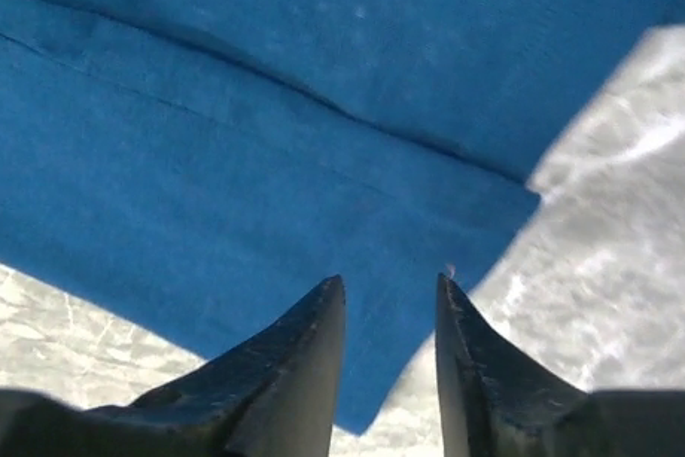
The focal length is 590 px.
Q1. Right or left: which way to slide the gripper toward the navy cloth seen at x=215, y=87?
A1. left

Q2. Would moving the gripper 40 mm in its pointing direction leave it still before the navy cloth? Reply YES or NO.
A2. YES

